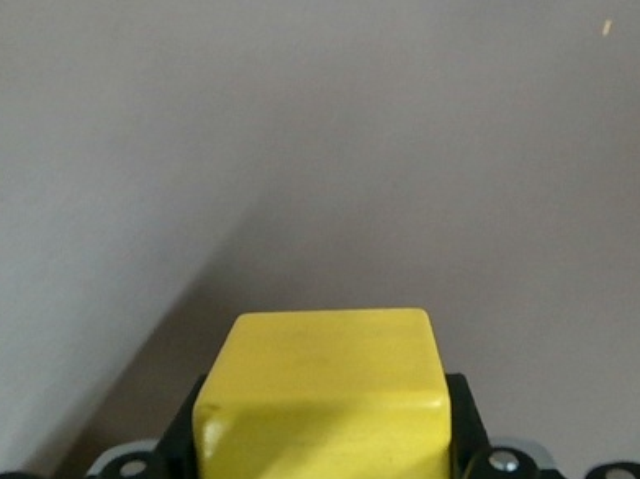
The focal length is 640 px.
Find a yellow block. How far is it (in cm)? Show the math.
Location: (321, 416)
Edges: (195, 435), (449, 435)
Size in the image = 449 - 195 = 254 px
Physical size ≈ 5.0 cm
Distance from the camera = focal length · physical size / size in the image = 640 · 5.0 / 254 = 12.6 cm
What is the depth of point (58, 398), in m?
0.41
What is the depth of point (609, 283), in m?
0.43
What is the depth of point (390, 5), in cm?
36.0
